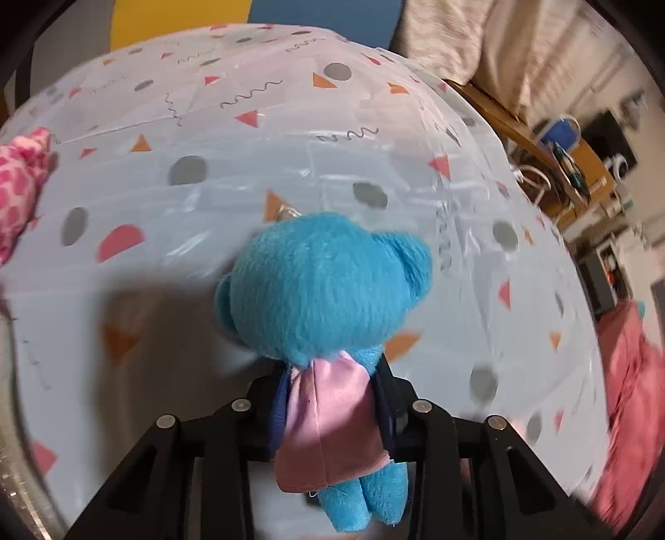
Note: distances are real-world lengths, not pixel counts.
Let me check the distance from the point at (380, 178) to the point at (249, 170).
10.5 cm

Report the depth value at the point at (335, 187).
17.7 cm

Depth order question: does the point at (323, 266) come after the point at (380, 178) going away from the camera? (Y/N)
N

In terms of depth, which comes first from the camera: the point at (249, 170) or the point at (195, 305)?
The point at (195, 305)

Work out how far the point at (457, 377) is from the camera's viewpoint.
15.0 cm

